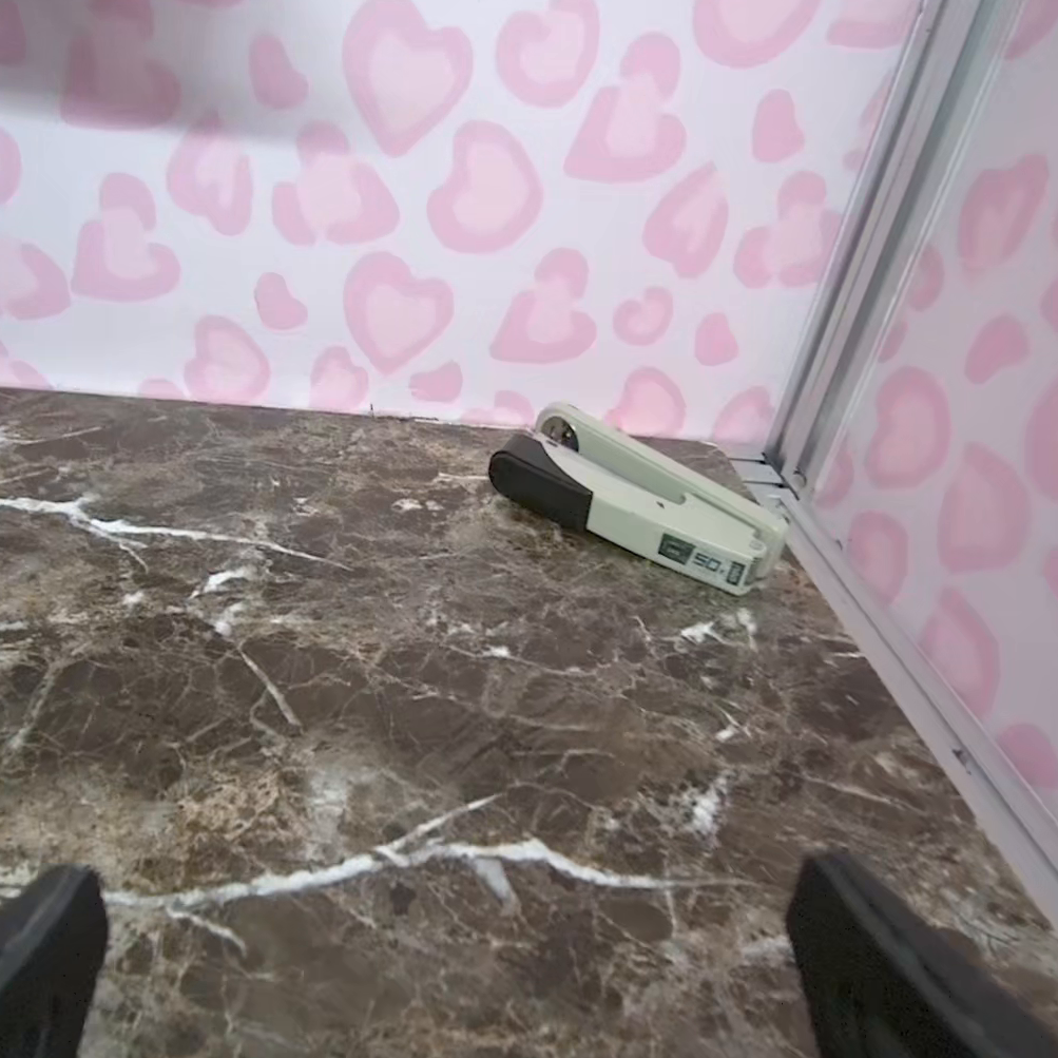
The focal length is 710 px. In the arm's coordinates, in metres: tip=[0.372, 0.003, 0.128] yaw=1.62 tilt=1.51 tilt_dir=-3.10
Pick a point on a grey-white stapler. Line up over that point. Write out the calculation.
Grey-white stapler: at (647, 508)
Spot straight below the gripper: below the picture
Offset right in the picture ≈ 0.112 m
Offset up in the picture ≈ 0.253 m
Picture right, in the arm's axes = (cos(yaw), sin(yaw)) = (cos(1.62), sin(1.62)) = (-0.049, 0.999)
Picture up, in the arm's axes = (-sin(yaw), cos(yaw)) = (-0.999, -0.049)
Move = offset right · picture right + offset up · picture up = 0.112 · (-0.049, 0.999) + 0.253 · (-0.999, -0.049) = (-0.258, 0.099) m
Goal = tip + move = (0.372, 0.003) + (-0.258, 0.099) = (0.114, 0.102) m
Length of the move = √((-0.258)² + 0.099²) = 0.276 m
Lined up before the move (within 0.02 m)? 0.276 ≥ 0.02, so no
